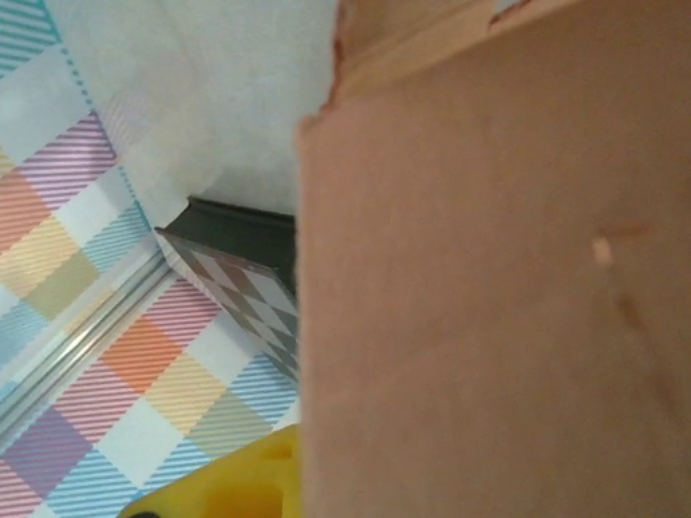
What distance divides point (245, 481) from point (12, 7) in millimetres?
435

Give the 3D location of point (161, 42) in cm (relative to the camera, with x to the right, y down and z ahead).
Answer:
(-10.4, -12.3, 29.1)

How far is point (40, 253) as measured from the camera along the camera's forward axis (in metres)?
0.57

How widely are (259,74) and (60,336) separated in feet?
1.99

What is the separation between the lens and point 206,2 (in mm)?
237

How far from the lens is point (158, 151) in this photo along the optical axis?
43.0cm

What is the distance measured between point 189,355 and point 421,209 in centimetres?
76.0

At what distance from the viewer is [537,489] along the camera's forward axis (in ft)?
0.15

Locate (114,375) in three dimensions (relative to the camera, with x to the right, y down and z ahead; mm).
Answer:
(-334, 169, 741)

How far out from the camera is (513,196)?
5.8 cm

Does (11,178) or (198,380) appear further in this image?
(198,380)

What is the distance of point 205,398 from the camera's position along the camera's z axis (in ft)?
2.44

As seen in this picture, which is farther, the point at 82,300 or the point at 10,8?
the point at 82,300

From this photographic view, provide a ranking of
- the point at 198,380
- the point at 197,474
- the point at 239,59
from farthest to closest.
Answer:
the point at 198,380
the point at 239,59
the point at 197,474

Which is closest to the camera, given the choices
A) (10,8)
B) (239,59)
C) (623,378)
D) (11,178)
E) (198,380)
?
(623,378)

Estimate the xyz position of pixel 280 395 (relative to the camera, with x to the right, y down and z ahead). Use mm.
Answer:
(-95, 198, 760)

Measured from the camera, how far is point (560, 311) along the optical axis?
0.168 ft

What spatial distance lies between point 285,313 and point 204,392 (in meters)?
0.43

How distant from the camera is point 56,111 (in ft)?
1.52

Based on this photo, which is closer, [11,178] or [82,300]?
[11,178]

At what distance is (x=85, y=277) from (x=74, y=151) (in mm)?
214

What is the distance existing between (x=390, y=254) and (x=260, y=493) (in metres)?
0.04

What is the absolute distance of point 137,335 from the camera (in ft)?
2.52
